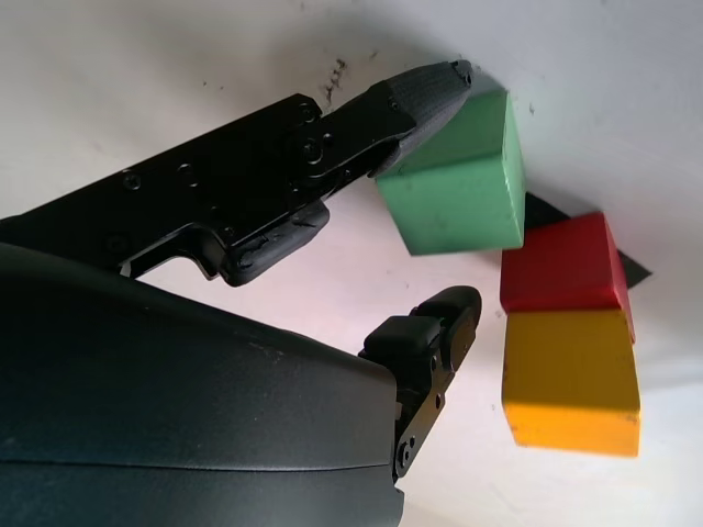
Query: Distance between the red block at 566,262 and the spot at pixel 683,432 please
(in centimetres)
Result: 24.1
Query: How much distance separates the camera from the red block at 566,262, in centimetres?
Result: 19.6
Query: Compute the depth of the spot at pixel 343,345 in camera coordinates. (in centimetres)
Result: 36.4
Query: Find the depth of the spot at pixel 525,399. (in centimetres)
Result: 16.9
